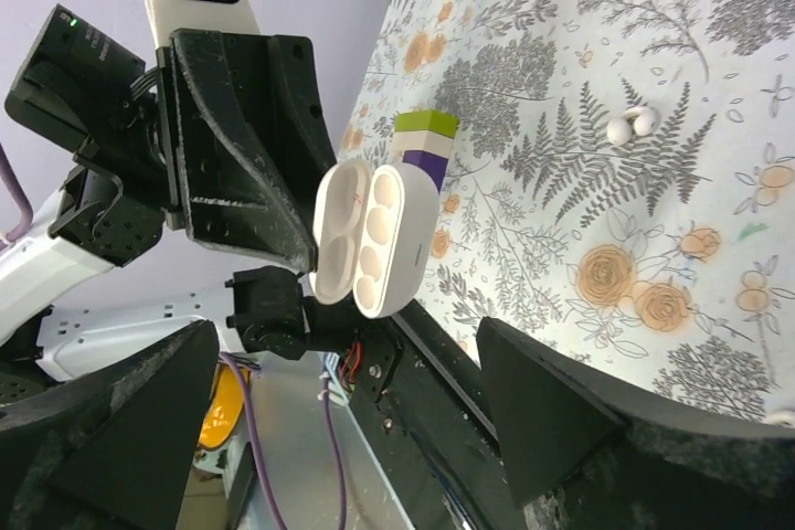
to line up with the gripper, the earbud at pixel (642, 116) should go in the frame to the left.
For the white charging case at pixel (374, 204) to get to the earbud at pixel (642, 116), it must be dragged across the image to the right.
Along the image's vertical axis, the earbud at pixel (642, 116) is displaced from the white charging case at pixel (374, 204) in this direction: up.
